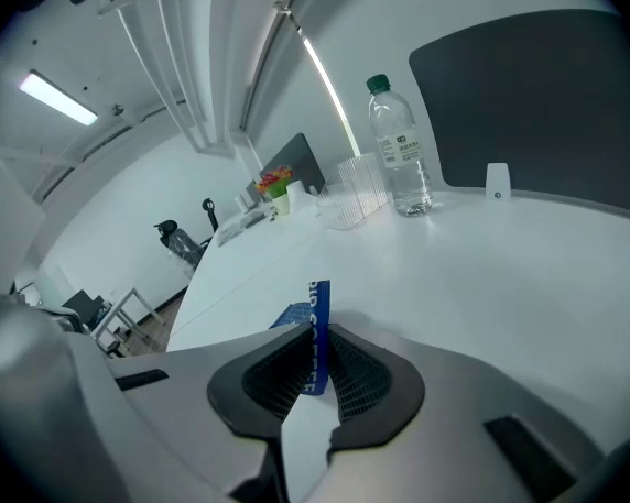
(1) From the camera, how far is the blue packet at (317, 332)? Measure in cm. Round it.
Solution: 10 centimetres.
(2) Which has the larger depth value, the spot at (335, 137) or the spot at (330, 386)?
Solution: The more distant is the spot at (335, 137).
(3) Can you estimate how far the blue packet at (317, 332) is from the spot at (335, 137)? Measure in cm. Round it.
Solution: About 93 centimetres, straight-line.
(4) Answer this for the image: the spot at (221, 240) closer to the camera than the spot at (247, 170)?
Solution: Yes.
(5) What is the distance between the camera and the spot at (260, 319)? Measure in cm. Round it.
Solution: Somewhere near 20 centimetres.
